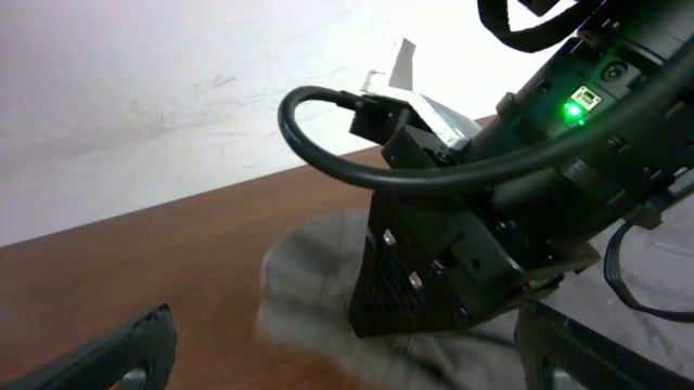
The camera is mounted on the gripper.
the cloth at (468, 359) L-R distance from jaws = Right: 88 millimetres.
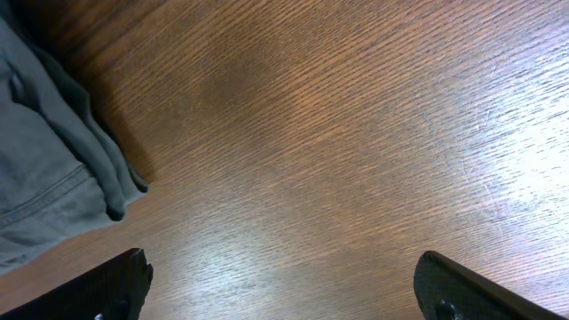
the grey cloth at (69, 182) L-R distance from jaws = Left: 146 millimetres.
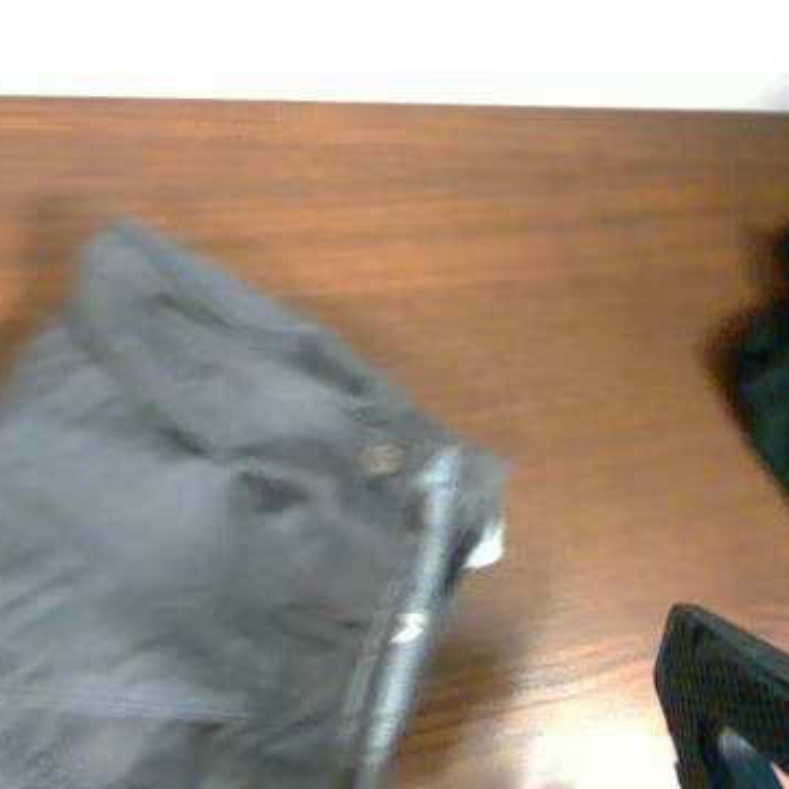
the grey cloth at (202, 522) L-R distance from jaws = Left: 58 millimetres.
